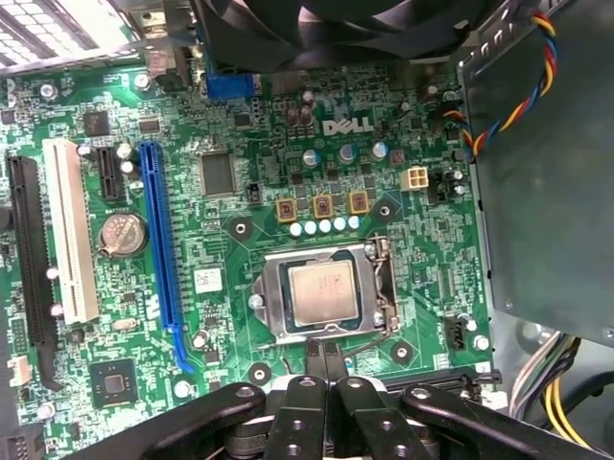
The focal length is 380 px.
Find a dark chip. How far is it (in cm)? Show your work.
Position in the image: (94, 120)
Edge pixels: (84, 125), (108, 123)
Size in the image = √((108 − 84)² + (125 − 123)²) = 24 px
Real size ≈ 1.2 cm
Depth = focal length × real size ÷ size in the image = 380 × 1.2 ÷ 24 = 19.0 cm
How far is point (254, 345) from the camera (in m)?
0.195
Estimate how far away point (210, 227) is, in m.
0.194
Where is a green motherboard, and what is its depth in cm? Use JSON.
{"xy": [318, 200], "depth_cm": 19.1}
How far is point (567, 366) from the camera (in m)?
0.187
